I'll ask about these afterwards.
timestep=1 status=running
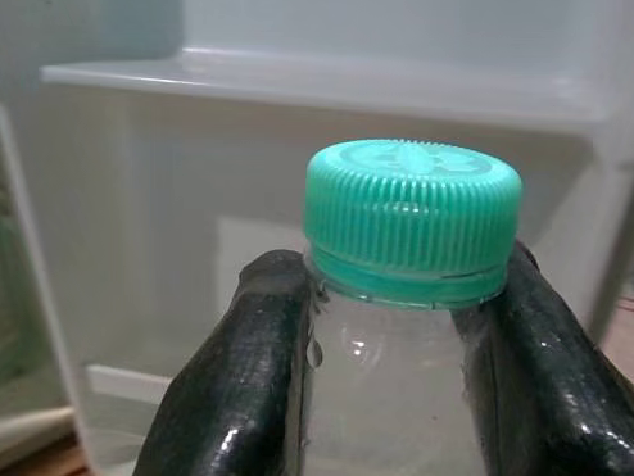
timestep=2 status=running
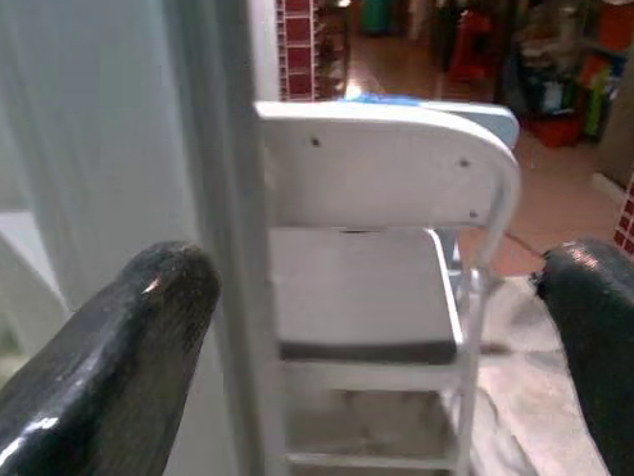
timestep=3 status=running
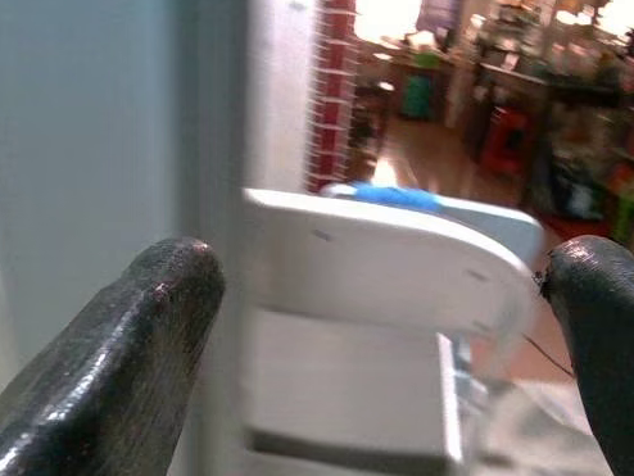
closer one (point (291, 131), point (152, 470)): point (152, 470)
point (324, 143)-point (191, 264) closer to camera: point (191, 264)
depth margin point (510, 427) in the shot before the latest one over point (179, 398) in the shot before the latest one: 92.8 cm
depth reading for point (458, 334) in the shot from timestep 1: 7.6 cm
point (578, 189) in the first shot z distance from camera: 25.7 cm
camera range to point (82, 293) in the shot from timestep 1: 37.7 cm
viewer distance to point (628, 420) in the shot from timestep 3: 7.1 cm
